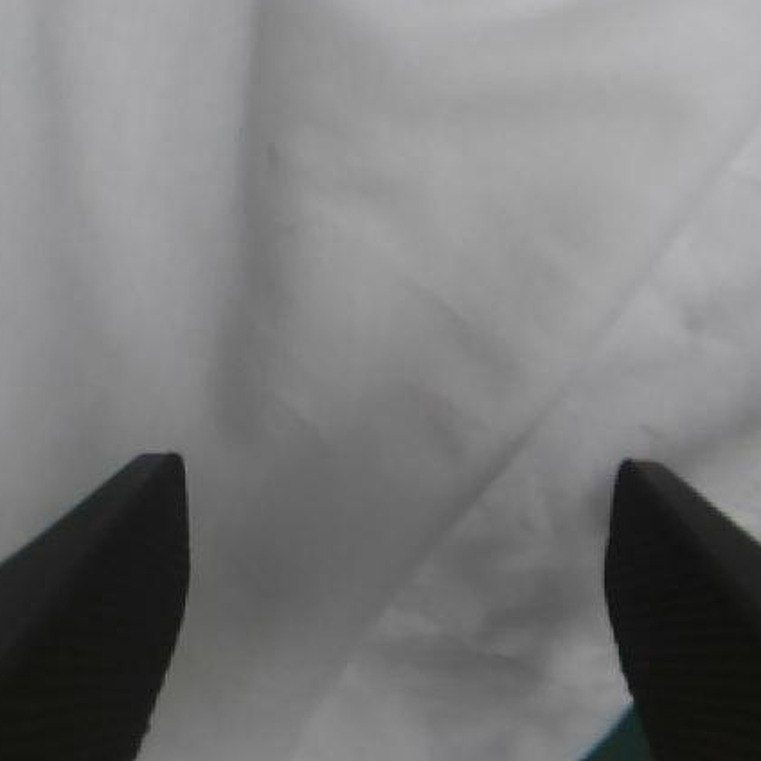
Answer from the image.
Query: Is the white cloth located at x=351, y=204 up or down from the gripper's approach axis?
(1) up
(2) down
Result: 1
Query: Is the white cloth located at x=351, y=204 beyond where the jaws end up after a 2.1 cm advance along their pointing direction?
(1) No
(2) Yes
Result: 2
